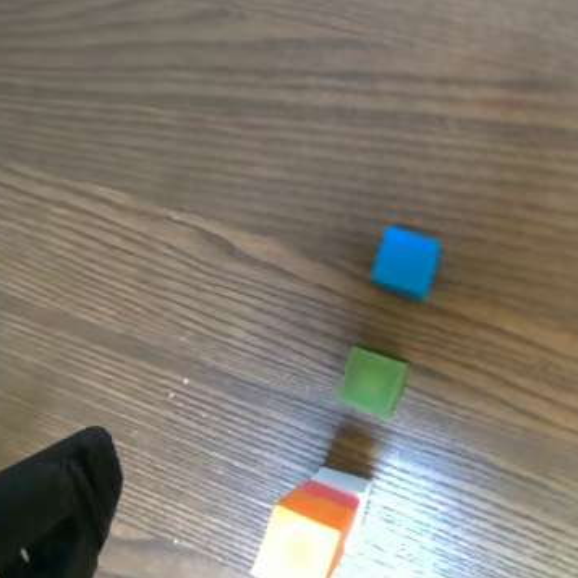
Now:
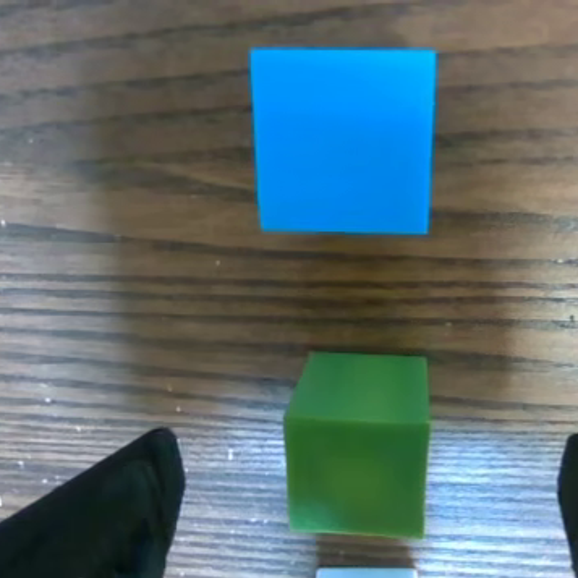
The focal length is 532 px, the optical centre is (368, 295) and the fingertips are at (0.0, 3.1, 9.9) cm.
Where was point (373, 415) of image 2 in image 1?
[383, 361]
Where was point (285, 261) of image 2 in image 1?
[366, 307]
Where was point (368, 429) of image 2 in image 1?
[380, 361]
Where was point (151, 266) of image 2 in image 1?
[312, 293]
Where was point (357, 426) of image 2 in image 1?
[376, 359]
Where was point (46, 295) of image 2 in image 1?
[262, 292]
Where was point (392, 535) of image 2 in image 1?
[376, 414]
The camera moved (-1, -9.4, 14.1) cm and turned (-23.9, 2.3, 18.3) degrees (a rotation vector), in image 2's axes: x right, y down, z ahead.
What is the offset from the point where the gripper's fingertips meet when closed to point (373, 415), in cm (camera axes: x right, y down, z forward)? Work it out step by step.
Same point in image 1: (383, 361)
Lens distortion: small
Corrected for the turn = (383, 361) rotated by (23.9, -2.3, -18.3) degrees = (346, 133)
Parallax in y = 133 - 415 = -282 px
Pixels from centre = 133 - 295 = -162 px
Depth = (focal length * move down - pixels from centre * move ahead) / parallax = (532 * (-9.4) - (-162) * 14.1) / (-282) = (-5000.8 - (-2284.2)) / (-282) = -2716.6 / (-282) = 9.6 cm
Right of the camera = (x - centre x) * depth / focal length = (373 - 368) * 9.6 / 532 = 0.1 cm
Down from the camera = (y - centre y) * depth / focal length = (415 - 295) * 9.6 / 532 = 2.2 cm
From the fingertips = (right, down, depth) - fingertips = (0.1, 2.2, 9.6) - (0.0, 3.1, 9.9) = (0.1, -0.9, -0.3) cm
Would closing now pinch that exact spot? yes
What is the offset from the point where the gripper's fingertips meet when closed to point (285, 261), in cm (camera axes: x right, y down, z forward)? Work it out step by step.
Same point in image 1: (366, 307)
Lens distortion: small
Corrected for the turn = (366, 307) rotated by (23.9, -2.3, -18.3) degrees = (310, 81)
Parallax in y = 81 - 261 = -180 px
Pixels from centre = 81 - 295 = -214 px
Depth = (focal length * move down - pixels from centre * move ahead) / parallax = (532 * (-9.4) - (-214) * 14.1) / (-180) = (-5000.8 - (-3017.4)) / (-180) = -1983.4 / (-180) = 11.0 cm
Right of the camera = (x - centre x) * depth / focal length = (285 - 368) * 11.0 / 532 = -1.7 cm
Down from the camera = (y - centre y) * depth / focal length = (261 - 295) * 11.0 / 532 = -0.7 cm
From the fingertips = (right, down, depth) - fingertips = (-1.7, -0.7, 11.0) - (0.0, 3.1, 9.9) = (-1.7, -3.8, 1.1) cm
Would closing now pinch that exact spot? no
